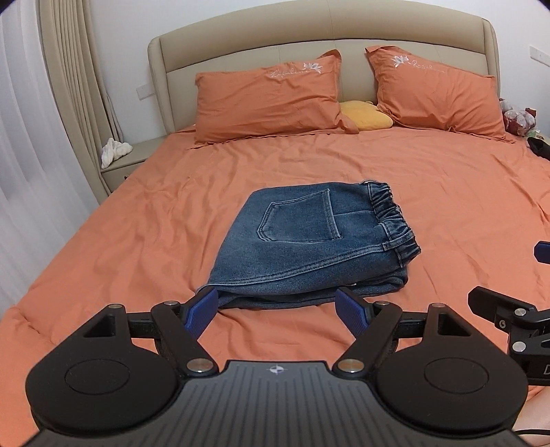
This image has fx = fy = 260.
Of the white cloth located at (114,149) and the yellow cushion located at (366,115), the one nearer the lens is the yellow cushion.
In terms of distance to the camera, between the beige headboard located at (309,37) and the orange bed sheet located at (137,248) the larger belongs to the beige headboard.
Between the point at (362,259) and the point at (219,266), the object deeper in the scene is the point at (219,266).
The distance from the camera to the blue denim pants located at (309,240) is 41.7 cm.
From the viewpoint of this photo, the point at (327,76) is 90.5 cm away.
